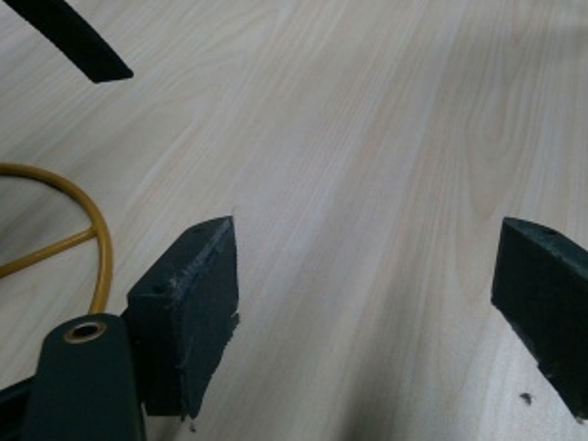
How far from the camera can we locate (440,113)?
22.4 centimetres

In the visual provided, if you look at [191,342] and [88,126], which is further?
[88,126]

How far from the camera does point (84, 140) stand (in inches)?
9.11

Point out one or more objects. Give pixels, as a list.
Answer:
- yellow wire ring [69, 195]

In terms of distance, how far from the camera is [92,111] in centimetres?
24.5

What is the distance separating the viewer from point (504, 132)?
21.2cm

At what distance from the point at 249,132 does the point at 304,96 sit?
42 mm

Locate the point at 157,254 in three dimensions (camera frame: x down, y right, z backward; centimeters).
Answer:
(1.5, -5.8, -18.3)

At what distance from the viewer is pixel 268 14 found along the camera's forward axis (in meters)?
0.300

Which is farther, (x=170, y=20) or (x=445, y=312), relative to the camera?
(x=170, y=20)

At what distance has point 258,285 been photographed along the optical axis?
17.0cm

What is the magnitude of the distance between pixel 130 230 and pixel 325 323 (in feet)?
0.323

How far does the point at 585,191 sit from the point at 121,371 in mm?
208

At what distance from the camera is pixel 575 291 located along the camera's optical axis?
0.071 meters

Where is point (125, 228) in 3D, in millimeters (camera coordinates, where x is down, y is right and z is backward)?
(3, -76, -193)

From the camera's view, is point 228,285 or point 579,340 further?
point 228,285

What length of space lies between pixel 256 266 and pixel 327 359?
4.9 centimetres

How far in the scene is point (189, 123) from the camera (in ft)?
0.766
